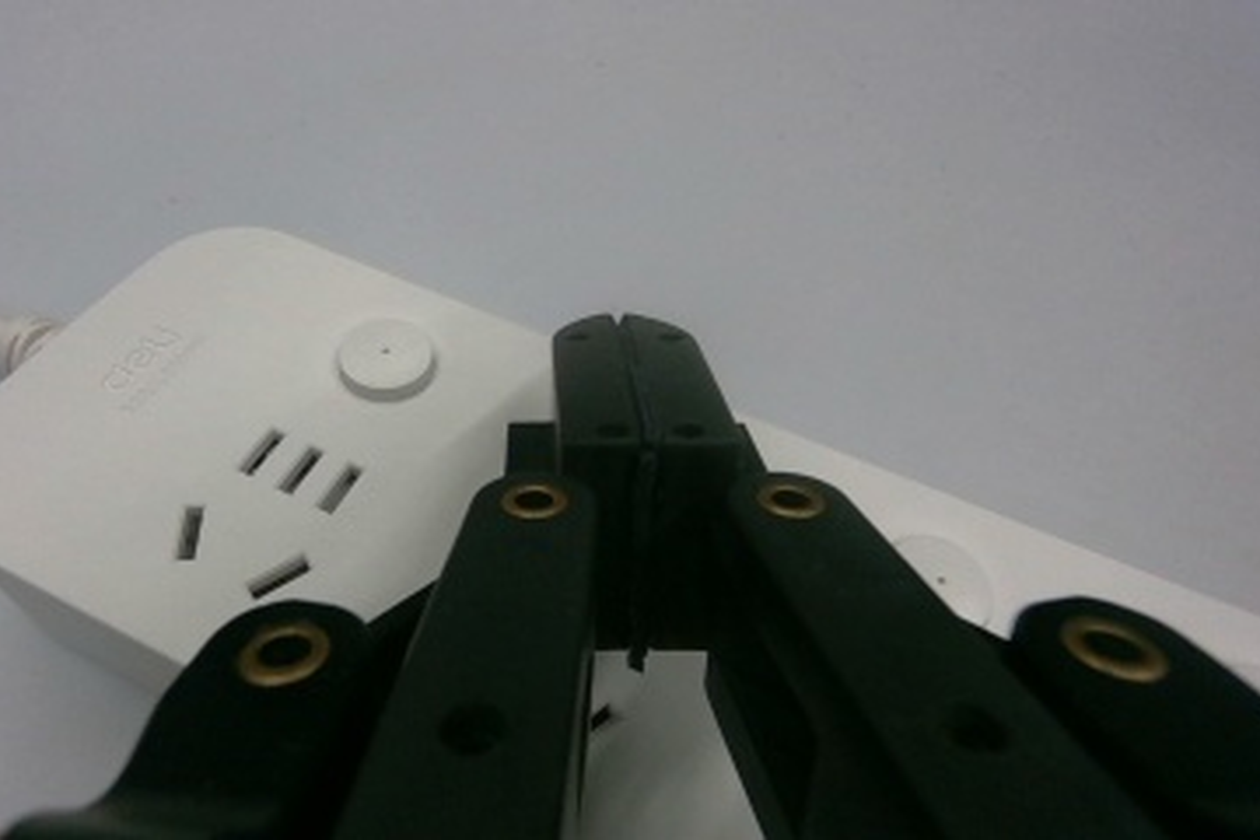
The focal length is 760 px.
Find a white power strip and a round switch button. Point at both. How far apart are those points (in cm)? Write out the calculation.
White power strip: at (229, 474), depth ~ 10.2 cm
Round switch button: at (386, 362), depth ~ 11.4 cm
Offset across the image ~ 2.5 cm
Depth offset = 11.4 - 10.2 = 1.2 cm
Total distance = sqrt(offset across the image**2 + depth offset**2) = sqrt(2.5**2 + 1.2**2) = 2.8 cm
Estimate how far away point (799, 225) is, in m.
0.199
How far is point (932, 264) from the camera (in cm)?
19.4
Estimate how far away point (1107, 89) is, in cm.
25.6
